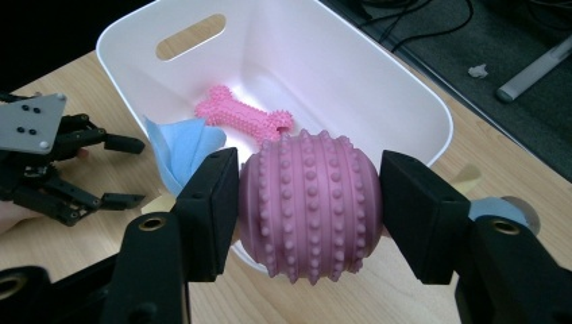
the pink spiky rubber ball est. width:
4.6 cm
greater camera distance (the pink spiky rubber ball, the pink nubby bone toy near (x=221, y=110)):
the pink nubby bone toy
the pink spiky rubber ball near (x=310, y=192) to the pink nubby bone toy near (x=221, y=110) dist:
27.8 cm
